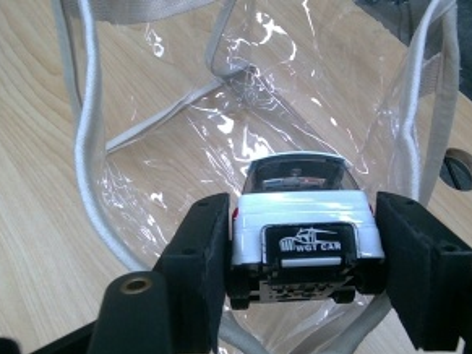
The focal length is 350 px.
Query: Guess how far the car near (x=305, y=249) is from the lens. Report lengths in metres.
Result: Roughly 0.090 metres
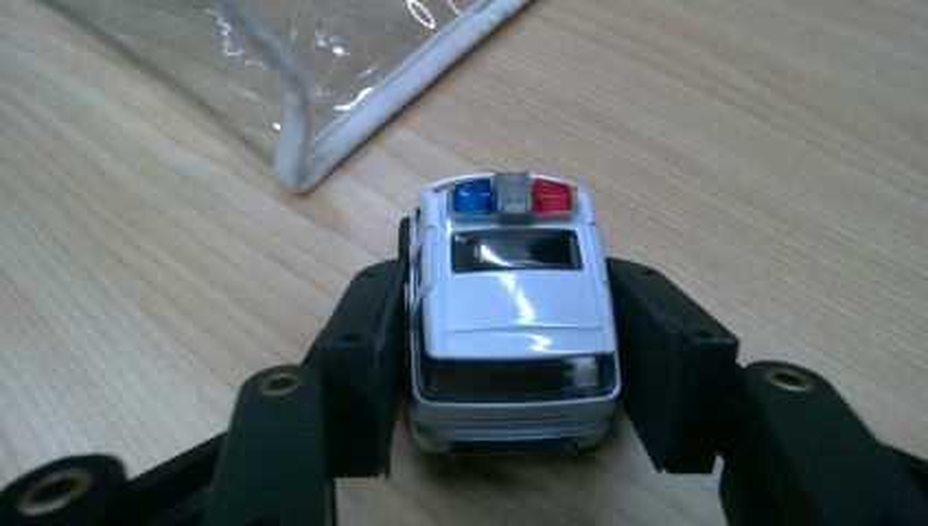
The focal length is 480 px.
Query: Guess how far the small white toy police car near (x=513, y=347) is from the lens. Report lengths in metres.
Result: Roughly 0.072 metres
